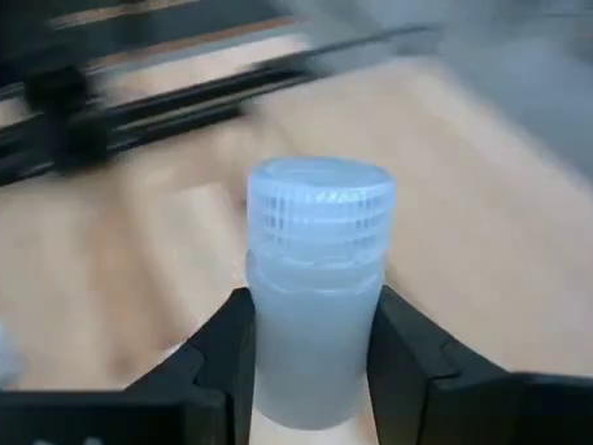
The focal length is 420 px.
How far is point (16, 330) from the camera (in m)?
0.411
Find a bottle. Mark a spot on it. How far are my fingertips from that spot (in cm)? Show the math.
Where the fingertips would meet: at (298, 308), depth ≈ 10.9 cm
Bottle: at (322, 199), depth ≈ 8.1 cm
Ahead = object depth - fingertip depth = 8.1 - 10.9 = -2.8 cm
Right of the fingertips ≈ 0.2 cm
Down from the fingertips ≈ -2.6 cm
Straight-line distance = sqrt(ahead^2 + right^2 + down^2) = sqrt((-2.8)^2 + 0.2^2 + (-2.6)^2) = 3.8 cm
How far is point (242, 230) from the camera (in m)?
0.491
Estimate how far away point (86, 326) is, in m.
0.415
